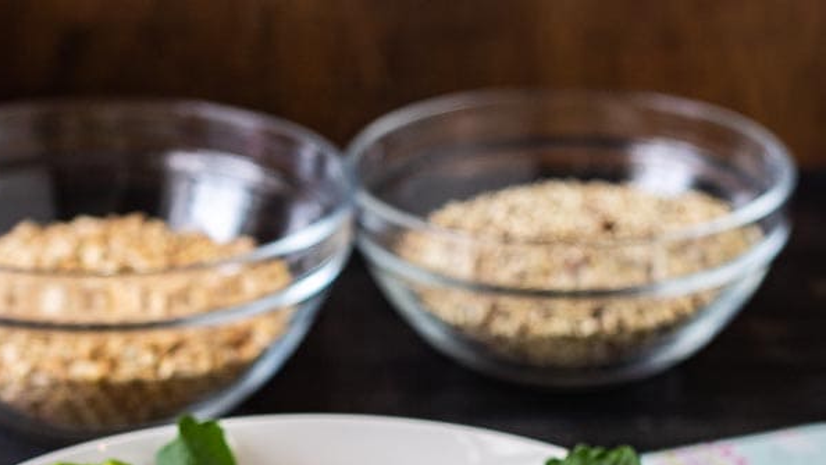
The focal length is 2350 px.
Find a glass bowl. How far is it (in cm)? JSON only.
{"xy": [568, 229], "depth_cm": 76.7}
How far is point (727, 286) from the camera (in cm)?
73.7
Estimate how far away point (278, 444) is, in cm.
59.4
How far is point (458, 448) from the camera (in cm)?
59.5
